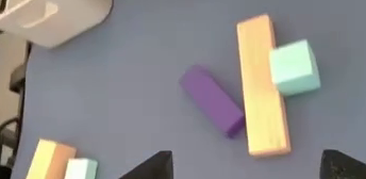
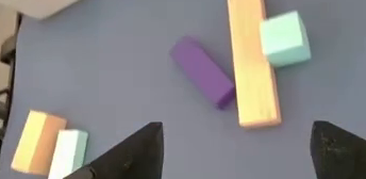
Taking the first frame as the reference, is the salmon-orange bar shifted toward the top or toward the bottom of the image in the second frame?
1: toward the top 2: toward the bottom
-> 1
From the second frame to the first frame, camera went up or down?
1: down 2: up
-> 2
